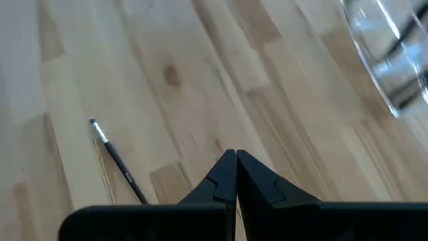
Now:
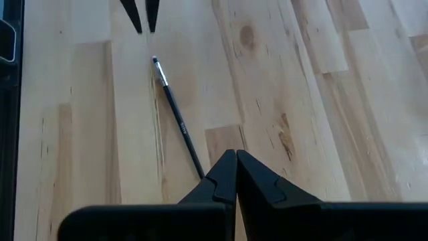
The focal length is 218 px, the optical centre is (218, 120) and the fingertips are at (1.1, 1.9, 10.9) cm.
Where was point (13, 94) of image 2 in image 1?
out of view
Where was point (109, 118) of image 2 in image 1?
[62, 185]
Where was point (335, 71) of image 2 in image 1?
[257, 87]
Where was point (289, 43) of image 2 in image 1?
[211, 71]
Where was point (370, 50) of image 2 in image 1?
[287, 57]
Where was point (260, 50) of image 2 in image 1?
[185, 86]
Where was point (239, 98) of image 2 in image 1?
[174, 135]
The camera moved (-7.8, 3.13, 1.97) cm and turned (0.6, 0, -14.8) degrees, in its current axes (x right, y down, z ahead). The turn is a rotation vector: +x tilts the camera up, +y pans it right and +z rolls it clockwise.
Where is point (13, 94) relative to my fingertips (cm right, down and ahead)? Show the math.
Same point in image 1: out of view, so can't triangulate
Depth ~ 22.2 cm
Right of the camera ~ -21.1 cm
Down from the camera ~ -2.7 cm
Offset = (right, down, depth) - fingertips = (-21.1, -2.7, 22.2) - (1.1, 1.9, 10.9) = (-22.2, -4.6, 11.3) cm
Between the fingers? no
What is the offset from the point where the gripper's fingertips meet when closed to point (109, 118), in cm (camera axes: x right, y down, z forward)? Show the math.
Same point in image 1: (62, 185)
Lens distortion: small
Without the rotation = (62, 185) rotated by (-0.6, 0, 14.8) degrees = (50, 145)
Disparity in x = 50 - 109 = -59 px
Pixels from centre = 50 - 218 = -168 px
Depth = (focal length * move right - pixels from centre * move ahead) / disparity = (218 * (-7.8) - (-168) * 1.97) / (-59) = (-1700.4 - (-330.96)) / (-59) = -1369.44 / (-59) = 23.2 cm
Right of the camera = (x - centre x) * depth / focal length = (109 - 218) * 23.2 / 218 = -11.6 cm
Down from the camera = (y - centre y) * depth / focal length = (118 - 120) * 23.2 / 218 = -0.2 cm
Offset = (right, down, depth) - fingertips = (-11.6, -0.2, 23.2) - (1.1, 1.9, 10.9) = (-12.7, -2.1, 12.3) cm
Between the fingers? no
